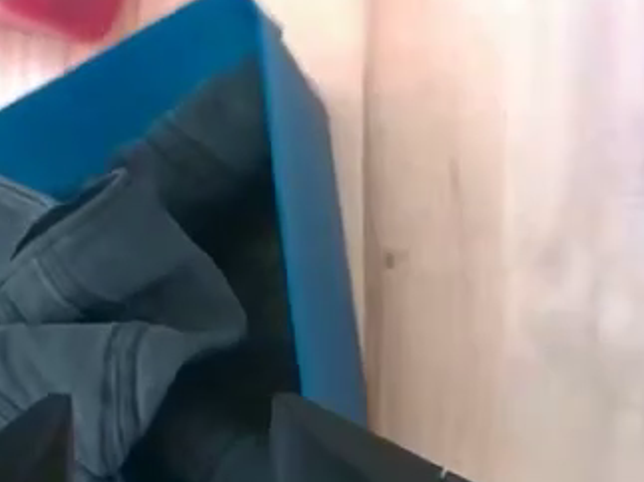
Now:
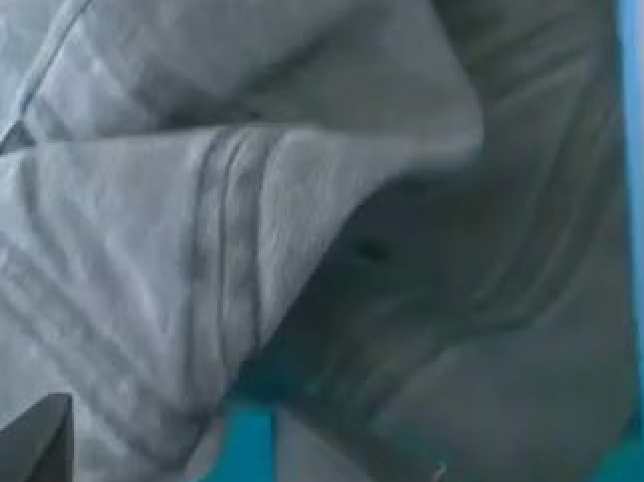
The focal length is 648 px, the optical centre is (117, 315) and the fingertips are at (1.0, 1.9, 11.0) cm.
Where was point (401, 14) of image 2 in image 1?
[204, 270]
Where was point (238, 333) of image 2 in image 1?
[127, 434]
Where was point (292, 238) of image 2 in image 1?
[154, 383]
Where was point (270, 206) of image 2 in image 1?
[142, 365]
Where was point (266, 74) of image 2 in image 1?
[138, 295]
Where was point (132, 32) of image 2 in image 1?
[67, 269]
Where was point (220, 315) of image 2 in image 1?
[118, 424]
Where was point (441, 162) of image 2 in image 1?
[223, 344]
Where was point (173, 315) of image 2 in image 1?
[93, 424]
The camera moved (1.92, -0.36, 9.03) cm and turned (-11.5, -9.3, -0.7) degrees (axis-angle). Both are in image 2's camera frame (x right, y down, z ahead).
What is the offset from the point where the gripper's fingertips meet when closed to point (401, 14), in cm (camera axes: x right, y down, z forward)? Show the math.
Same point in image 1: (204, 270)
Lens distortion: small
With the camera's turn undone = (204, 270) rotated by (11.5, 9.3, 0.7) degrees = (321, 133)
Disparity in y = 133 - 14 = 119 px
Pixels from centre = 133 - 315 = -182 px
Depth = (focal length * move down - pixels from centre * move ahead) / disparity = (648 * (-0.36) - (-182) * 9.03) / 119 = (-233.28 - (-1643.46)) / 119 = 1410.18 / 119 = 11.9 cm
Right of the camera = (x - centre x) * depth / focal length = (401 - 117) * 11.9 / 648 = 5.2 cm
Down from the camera = (y - centre y) * depth / focal length = (14 - 315) * 11.9 / 648 = -5.5 cm
From the fingertips = (right, down, depth) - fingertips = (5.2, -5.5, 11.9) - (1.0, 1.9, 11.0) = (4.2, -7.4, 0.9) cm
Between the fingers? no
